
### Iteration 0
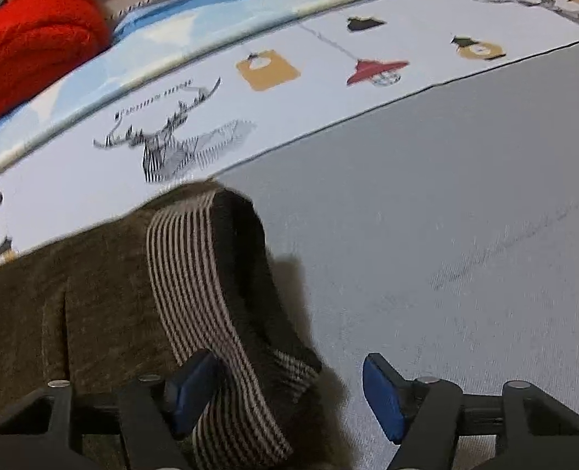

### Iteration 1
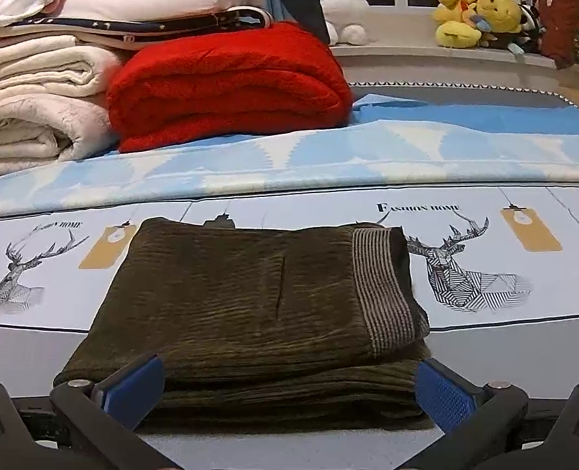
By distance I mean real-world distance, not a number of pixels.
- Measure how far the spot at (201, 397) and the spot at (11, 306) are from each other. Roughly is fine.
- 38 centimeters
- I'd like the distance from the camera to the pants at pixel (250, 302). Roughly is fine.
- 37 centimeters
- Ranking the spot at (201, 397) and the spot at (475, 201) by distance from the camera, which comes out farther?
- The spot at (475, 201)
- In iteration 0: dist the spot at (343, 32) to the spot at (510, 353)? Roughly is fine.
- 49 centimeters
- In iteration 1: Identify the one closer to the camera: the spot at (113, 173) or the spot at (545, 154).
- The spot at (545, 154)
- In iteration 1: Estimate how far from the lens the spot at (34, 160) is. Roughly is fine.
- 96 centimeters
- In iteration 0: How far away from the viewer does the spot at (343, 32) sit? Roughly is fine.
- 53 centimeters
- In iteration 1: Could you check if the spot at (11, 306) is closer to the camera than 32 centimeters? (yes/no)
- No
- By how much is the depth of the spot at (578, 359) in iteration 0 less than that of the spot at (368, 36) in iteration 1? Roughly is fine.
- 115 centimeters
